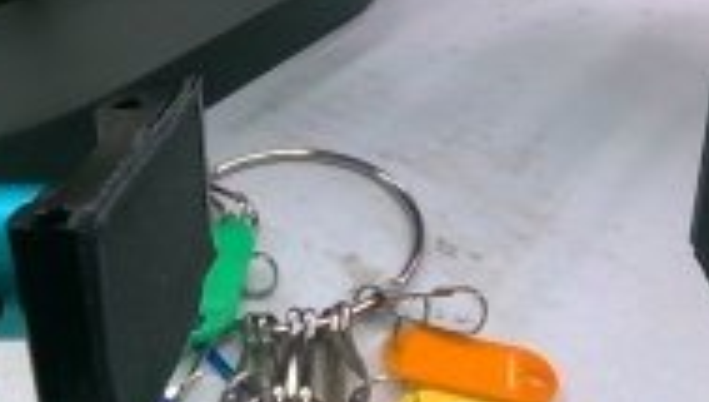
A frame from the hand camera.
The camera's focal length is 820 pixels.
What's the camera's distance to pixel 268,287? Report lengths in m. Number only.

0.252

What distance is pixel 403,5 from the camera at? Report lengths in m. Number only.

0.397

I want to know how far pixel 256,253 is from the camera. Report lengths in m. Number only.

0.253

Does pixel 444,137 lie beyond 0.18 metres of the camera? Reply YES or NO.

YES.

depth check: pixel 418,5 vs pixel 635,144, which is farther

pixel 418,5

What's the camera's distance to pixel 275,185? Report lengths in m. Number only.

0.290

